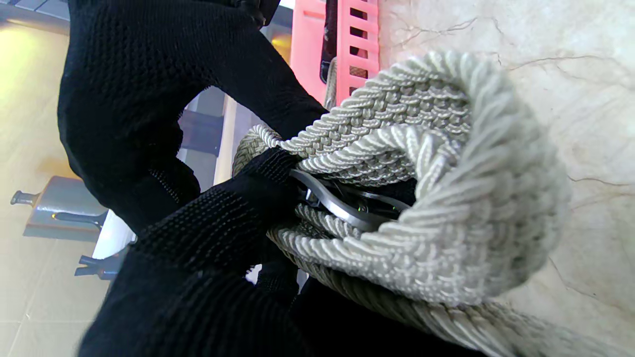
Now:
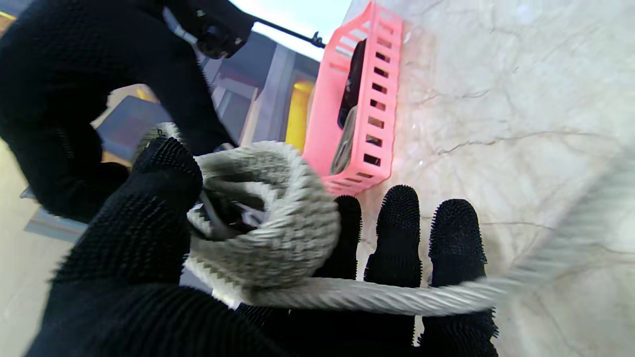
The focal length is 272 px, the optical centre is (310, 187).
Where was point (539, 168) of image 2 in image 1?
[531, 102]
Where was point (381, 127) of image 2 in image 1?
[364, 76]
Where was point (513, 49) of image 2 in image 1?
out of view
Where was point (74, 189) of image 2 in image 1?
moved
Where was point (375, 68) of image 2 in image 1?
[351, 9]
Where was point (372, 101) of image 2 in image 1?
[352, 46]
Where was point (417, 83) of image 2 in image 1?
[398, 21]
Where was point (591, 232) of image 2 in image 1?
[587, 166]
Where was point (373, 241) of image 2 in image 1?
hidden
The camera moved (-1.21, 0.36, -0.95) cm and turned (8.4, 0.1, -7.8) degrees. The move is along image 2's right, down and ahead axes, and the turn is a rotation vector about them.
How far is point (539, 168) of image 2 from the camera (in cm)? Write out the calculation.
In image 1: (531, 102)
Lens distortion: small
Without the rotation = (531, 102) rotated by (-8.4, -0.1, 7.8) degrees = (531, 174)
Shift in x = 531 - 539 = -8 px, too small to triangulate
Depth ≈ 16.1 cm
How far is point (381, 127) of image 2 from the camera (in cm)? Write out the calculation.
In image 1: (364, 76)
Lens distortion: small
Without the rotation = (364, 76) rotated by (-8.4, -0.1, 7.8) degrees = (372, 128)
Shift in x = 372 - 381 = -9 px, too small to triangulate
Depth ≈ 32.9 cm
